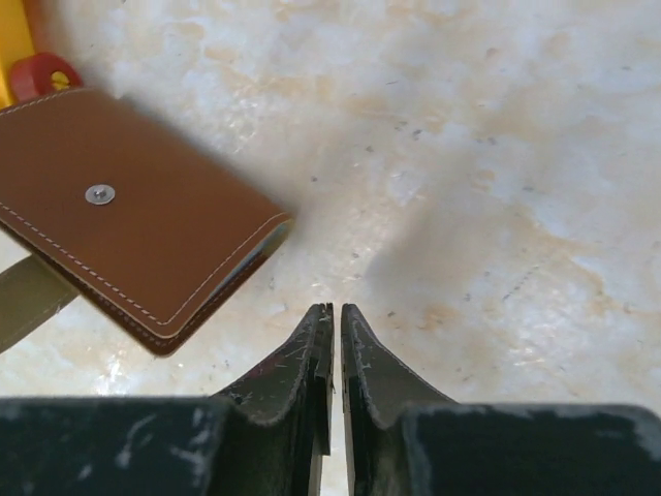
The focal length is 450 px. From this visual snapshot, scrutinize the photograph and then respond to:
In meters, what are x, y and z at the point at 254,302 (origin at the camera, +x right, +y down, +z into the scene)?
(-0.034, 0.024, 0.203)

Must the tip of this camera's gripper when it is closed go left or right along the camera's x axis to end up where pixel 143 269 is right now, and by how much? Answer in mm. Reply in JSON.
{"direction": "left", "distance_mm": 61}

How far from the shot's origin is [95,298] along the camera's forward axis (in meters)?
0.147

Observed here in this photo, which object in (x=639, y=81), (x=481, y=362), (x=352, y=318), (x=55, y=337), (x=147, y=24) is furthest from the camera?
(x=55, y=337)

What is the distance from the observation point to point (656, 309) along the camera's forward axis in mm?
157

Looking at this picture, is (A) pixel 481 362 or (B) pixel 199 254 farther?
(A) pixel 481 362

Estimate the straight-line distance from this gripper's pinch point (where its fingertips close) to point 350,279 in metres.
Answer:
0.041

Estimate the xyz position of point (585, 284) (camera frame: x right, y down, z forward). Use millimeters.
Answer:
(96, 14, 163)

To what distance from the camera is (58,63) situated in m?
0.198

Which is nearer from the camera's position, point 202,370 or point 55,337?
point 202,370

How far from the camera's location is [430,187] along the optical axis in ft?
0.571

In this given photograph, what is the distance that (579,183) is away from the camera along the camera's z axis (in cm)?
15.9

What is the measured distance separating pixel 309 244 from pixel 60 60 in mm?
137

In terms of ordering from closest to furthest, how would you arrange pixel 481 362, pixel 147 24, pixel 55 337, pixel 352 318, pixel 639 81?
pixel 352 318 → pixel 639 81 → pixel 481 362 → pixel 147 24 → pixel 55 337

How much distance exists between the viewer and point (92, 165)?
0.529 ft

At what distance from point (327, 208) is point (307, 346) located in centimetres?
9.4

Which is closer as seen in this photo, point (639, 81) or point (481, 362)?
point (639, 81)

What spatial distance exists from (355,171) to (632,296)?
114 mm

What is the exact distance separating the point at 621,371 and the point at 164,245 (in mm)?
172

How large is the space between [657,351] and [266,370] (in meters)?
0.152

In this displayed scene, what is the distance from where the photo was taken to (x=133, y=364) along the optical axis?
0.746 ft

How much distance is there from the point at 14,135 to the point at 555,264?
0.656 feet

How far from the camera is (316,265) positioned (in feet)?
0.629

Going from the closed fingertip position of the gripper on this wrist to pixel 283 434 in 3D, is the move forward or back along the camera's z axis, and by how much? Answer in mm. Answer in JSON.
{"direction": "back", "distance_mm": 107}

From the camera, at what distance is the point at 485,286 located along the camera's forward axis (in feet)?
0.569

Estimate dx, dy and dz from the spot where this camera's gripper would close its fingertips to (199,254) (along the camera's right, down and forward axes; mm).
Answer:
(-45, -19, 1)

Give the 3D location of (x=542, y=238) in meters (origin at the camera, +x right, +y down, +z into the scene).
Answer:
(0.080, -0.004, 0.165)
